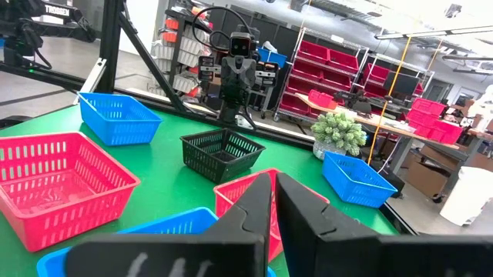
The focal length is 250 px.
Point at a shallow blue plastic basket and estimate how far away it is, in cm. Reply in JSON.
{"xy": [362, 188], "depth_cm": 50.1}
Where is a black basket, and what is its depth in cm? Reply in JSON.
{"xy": [219, 148], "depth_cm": 56.9}
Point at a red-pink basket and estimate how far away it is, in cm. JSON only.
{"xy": [67, 185], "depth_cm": 32.6}
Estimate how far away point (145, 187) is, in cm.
37.7
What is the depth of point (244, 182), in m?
0.379
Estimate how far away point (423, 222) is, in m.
2.527
